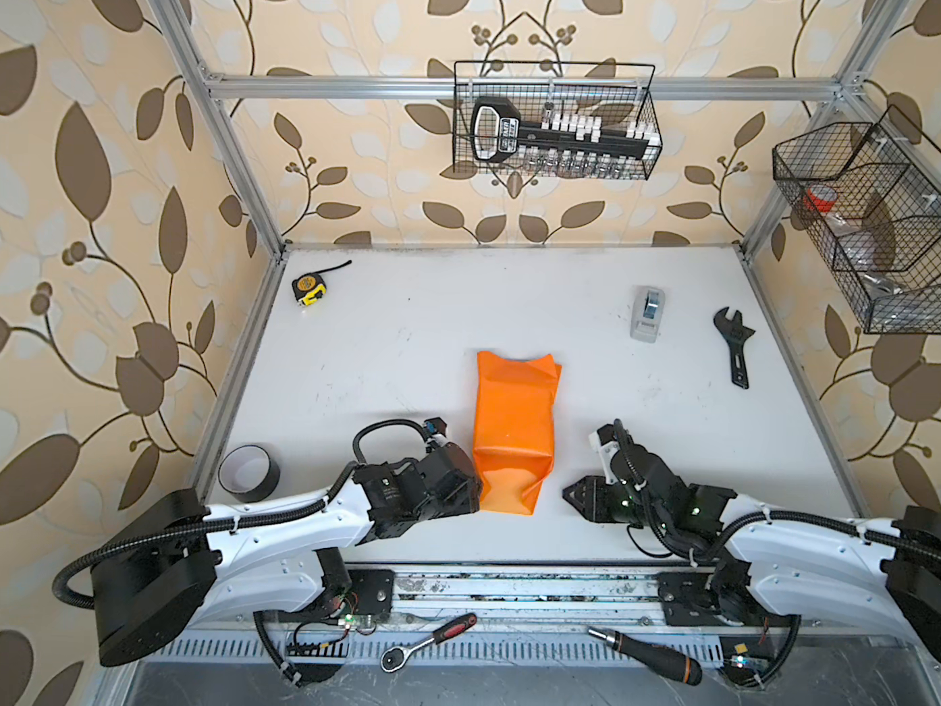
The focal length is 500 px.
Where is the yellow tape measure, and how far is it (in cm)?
(307, 288), 110.4 cm
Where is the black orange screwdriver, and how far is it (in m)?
(674, 665), 0.681 m
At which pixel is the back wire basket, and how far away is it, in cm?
(511, 119), 83.3 cm
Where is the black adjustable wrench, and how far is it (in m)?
(734, 329), 1.058 m
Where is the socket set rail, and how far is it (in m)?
(499, 135), 0.862 m
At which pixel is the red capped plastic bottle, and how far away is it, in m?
(821, 197), 0.890 m
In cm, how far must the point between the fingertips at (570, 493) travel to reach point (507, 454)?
12.6
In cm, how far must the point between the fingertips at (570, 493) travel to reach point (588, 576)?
12.6
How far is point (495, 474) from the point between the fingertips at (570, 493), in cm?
13.2
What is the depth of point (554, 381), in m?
0.94
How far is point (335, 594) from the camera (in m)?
0.66
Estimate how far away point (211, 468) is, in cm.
91.1
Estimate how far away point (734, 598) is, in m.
0.65
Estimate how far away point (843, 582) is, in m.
0.54
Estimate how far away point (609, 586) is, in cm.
76.6
